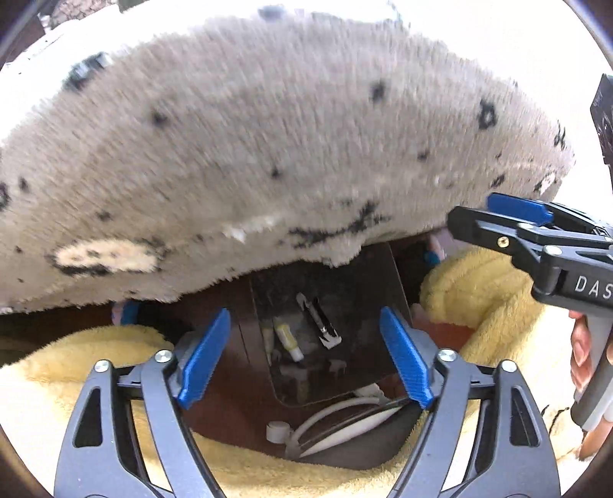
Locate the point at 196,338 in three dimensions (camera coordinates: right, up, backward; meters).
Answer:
(-0.047, -0.039, -0.086)

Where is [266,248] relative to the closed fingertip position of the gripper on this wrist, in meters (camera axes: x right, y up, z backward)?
(-0.033, 0.033, -0.061)

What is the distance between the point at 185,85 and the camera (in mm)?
70

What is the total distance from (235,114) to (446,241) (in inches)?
23.78

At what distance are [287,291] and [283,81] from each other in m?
0.411

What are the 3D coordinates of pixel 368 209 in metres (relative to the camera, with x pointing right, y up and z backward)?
(0.048, 0.029, -0.178)

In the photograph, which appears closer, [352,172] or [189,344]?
[189,344]

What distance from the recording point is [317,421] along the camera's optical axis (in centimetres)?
35.3

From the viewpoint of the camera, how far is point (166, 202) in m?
0.106

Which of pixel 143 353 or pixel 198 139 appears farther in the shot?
pixel 143 353

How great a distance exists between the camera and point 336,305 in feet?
1.490

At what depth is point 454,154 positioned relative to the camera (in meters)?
0.140

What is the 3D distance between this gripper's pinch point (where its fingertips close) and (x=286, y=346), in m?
0.320

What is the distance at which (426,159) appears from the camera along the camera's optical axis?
139 mm

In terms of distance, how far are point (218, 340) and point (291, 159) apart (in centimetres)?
9.4

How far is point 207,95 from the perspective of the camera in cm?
7.6

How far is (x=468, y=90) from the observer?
0.102 m

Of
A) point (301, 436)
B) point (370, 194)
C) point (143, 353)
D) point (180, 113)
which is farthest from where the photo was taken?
point (301, 436)

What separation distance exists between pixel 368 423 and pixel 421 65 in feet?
1.317

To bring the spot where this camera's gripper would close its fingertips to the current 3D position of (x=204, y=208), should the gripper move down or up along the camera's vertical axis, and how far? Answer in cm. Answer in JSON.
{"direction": "up", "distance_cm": 5.6}

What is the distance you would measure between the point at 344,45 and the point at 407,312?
1.016 ft

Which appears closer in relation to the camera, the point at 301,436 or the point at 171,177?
the point at 171,177

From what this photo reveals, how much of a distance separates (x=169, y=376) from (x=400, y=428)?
0.321 meters

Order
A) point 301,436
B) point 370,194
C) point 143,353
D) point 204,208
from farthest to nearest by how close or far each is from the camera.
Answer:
point 301,436
point 143,353
point 370,194
point 204,208

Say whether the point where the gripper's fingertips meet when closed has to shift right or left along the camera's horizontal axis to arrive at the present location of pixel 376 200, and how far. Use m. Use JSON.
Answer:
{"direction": "right", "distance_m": 0.053}

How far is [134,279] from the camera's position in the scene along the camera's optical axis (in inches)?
6.23

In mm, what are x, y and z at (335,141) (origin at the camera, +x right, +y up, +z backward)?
(14, 53, -110)
